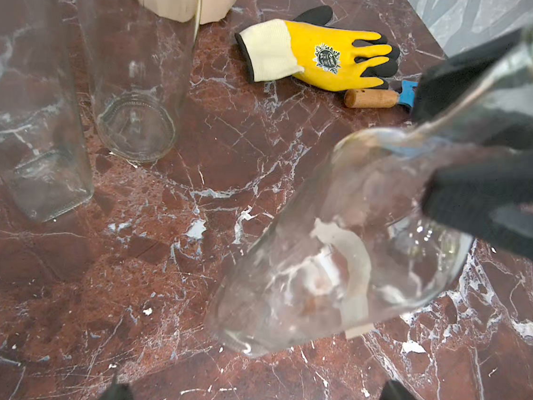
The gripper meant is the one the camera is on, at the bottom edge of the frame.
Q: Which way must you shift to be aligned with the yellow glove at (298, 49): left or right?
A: Right, as far as I can tell.
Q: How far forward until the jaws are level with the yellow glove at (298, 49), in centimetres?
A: Approx. 39.4 centimetres.
